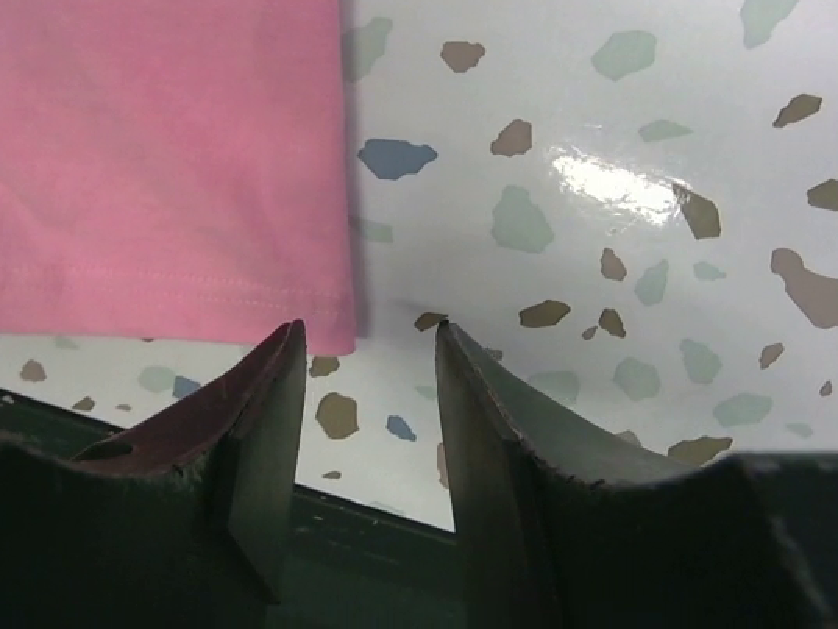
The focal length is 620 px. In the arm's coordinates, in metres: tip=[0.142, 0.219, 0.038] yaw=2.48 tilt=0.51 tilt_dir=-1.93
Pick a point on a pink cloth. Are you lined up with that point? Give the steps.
Pink cloth: pixel (103, 138)
Spot straight below the gripper: (386, 287)
Gap right in the image: about -0.074 m
Gap up in the image: about 0.043 m
Image right, in the arm's axes = (cos(yaw), sin(yaw)) = (cos(2.48), sin(2.48)) = (-0.789, 0.614)
Image up, in the arm's axes = (-sin(yaw), cos(yaw)) = (-0.614, -0.789)
Move = gap right * image right + gap up * image up = -0.074 * (-0.789, 0.614) + 0.043 * (-0.614, -0.789) = (0.032, -0.079) m
New position = tip + move = (0.142, 0.219) + (0.032, -0.079) = (0.174, 0.140) m
Distance to move = sqrt(0.032^2 + (-0.079)^2) = 0.085 m
Lined up (within 0.02 m)? 0.085 >= 0.02, so no
